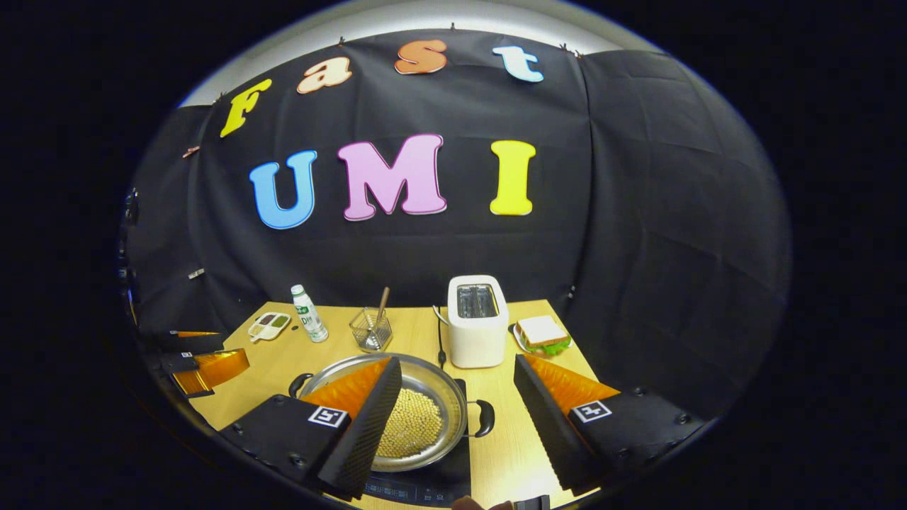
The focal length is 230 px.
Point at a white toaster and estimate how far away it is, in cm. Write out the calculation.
Location: (477, 305)
Opposite edges: (449, 322), (508, 319)
Size in the image = sqrt((508 - 449)^2 + (322 - 319)^2) = 59 px
Actual size ≈ 11.5 cm
Depth = focal length * actual size / size in the image = 230 * 11.5 / 59 = 44.8 cm
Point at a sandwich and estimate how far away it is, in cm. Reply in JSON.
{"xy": [546, 341], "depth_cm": 47.4}
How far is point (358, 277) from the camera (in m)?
0.845
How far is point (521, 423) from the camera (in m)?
0.311
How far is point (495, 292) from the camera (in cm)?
52.3
